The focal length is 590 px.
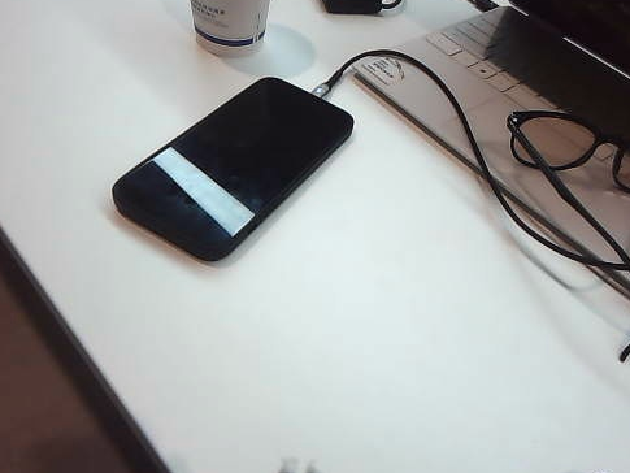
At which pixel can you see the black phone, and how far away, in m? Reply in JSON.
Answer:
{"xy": [233, 166], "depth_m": 0.374}

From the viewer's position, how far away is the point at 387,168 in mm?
404

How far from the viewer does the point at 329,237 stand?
0.358 metres

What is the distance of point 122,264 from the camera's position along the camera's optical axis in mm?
329

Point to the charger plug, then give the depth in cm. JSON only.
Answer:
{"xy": [320, 91], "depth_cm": 44.2}

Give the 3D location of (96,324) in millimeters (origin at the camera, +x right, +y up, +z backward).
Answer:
(-109, -44, -304)

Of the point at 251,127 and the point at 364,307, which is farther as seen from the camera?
the point at 251,127

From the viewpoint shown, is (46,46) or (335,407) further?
(46,46)

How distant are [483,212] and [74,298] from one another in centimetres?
25.1

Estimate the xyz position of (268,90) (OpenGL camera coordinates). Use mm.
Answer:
(-33, 105, -431)

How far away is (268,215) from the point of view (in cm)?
36.0

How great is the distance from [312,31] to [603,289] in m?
0.312

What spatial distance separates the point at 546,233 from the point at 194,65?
0.283 metres

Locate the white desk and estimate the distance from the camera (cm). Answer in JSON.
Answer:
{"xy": [382, 330], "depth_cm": 31.8}

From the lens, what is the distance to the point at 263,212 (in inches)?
13.89

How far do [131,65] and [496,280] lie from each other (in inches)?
11.91

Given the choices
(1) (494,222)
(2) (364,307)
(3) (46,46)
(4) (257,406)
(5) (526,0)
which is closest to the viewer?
(4) (257,406)

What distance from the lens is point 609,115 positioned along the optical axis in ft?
1.519

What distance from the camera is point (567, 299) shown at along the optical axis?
0.345m

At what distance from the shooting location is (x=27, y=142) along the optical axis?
15.06 inches
